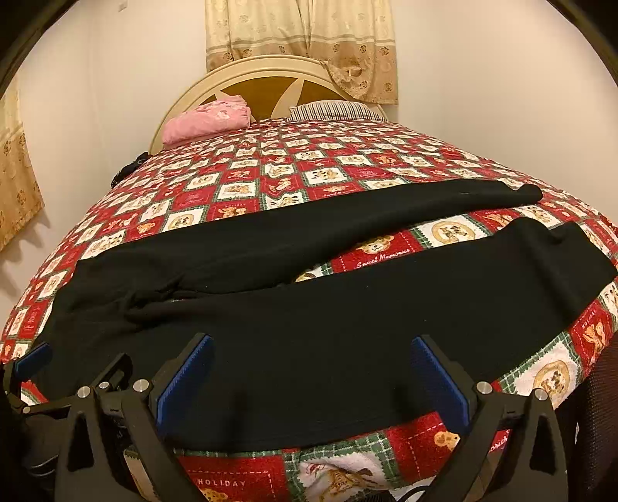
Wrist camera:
> Guess how far pixel column 481, row 125 is from the lens.
45.7 inches.
> the camera and pixel column 357, row 440 less than 2 inches apart?
No.
> Tell me the distance from the viewpoint to pixel column 364, row 394.
5.4 inches.
> What's the range from the camera to pixel column 373, row 204?
11.2 inches.
> So how far away from us is pixel column 209, row 439 in this picture?
4.7 inches.
> Depth reading at pixel column 482, row 127?
45.8 inches.
> Looking at this photo, what's the depth of pixel column 304, row 413?
5.2 inches.
